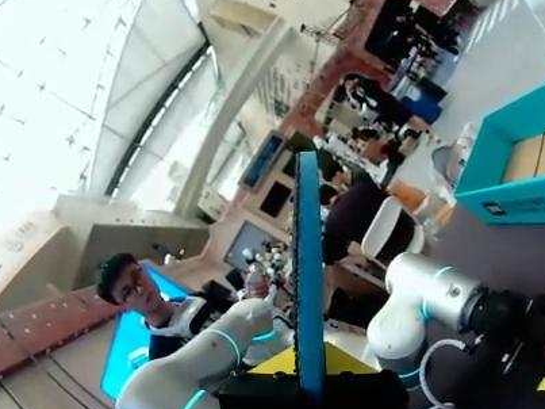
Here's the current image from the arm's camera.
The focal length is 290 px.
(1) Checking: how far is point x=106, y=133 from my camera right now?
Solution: Point x=106, y=133 sits about 238.5 in away.
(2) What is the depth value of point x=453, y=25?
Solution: Roughly 166.7 in from the viewpoint.
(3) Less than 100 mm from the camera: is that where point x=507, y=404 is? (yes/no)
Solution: No
